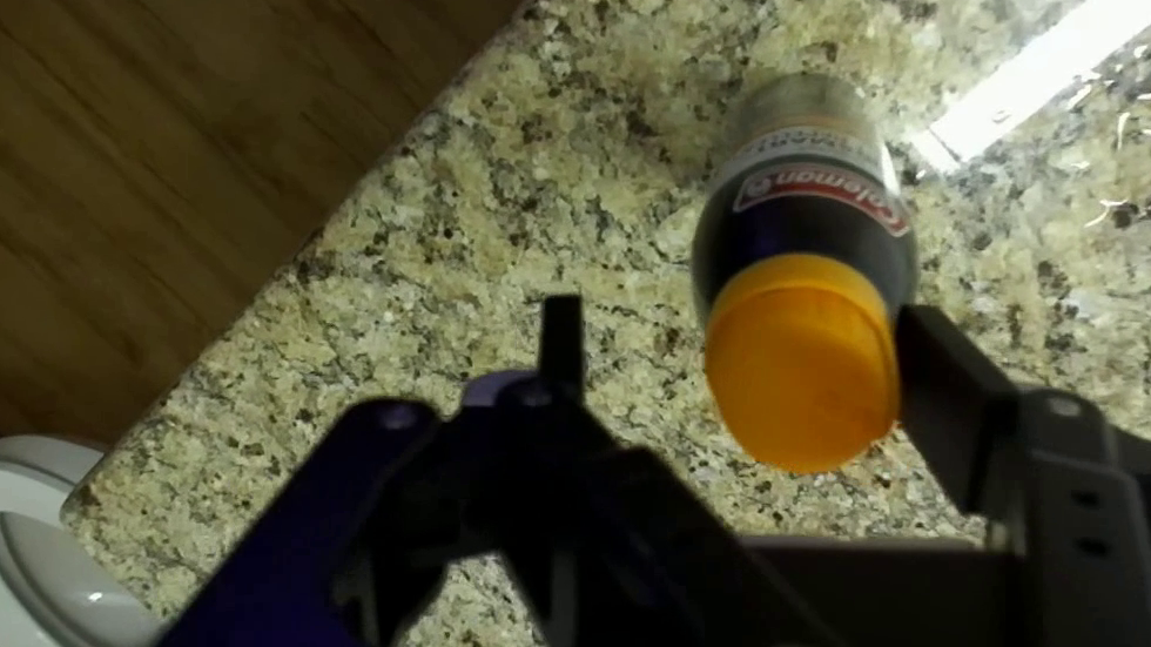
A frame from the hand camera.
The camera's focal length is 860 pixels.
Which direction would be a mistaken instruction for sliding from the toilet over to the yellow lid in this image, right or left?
Left.
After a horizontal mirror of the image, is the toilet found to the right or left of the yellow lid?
Right.
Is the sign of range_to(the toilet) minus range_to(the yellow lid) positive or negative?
Positive.
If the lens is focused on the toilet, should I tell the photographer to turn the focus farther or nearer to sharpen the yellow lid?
Nearer.
